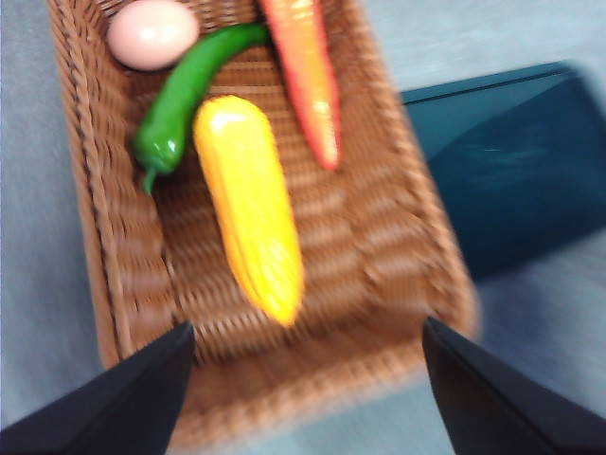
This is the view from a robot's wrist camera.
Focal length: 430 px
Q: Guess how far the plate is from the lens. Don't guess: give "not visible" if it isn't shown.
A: not visible
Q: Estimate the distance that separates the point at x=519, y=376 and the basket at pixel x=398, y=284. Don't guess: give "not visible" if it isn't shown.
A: 19.2 centimeters
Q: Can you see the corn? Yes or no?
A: yes
